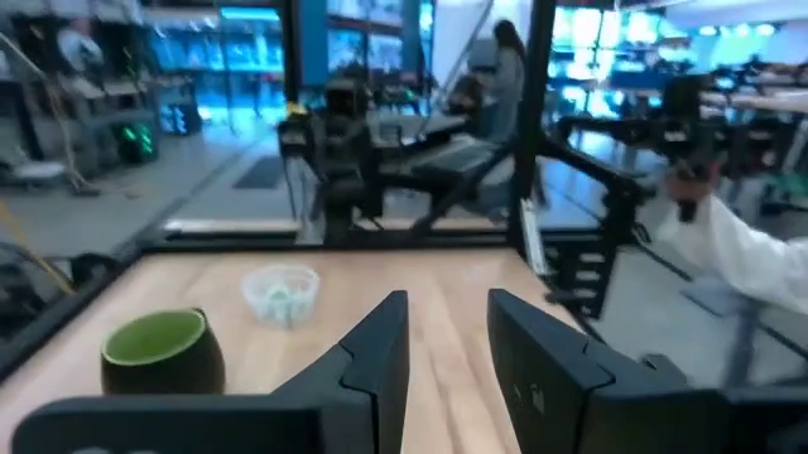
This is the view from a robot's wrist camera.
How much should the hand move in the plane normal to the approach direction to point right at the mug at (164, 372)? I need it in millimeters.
It's 222 millimeters to the left and 181 millimeters down.
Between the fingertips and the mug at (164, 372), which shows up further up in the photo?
The fingertips are further up in the photo.
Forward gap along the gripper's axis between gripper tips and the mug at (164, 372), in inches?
Estimated 7.6 inches.
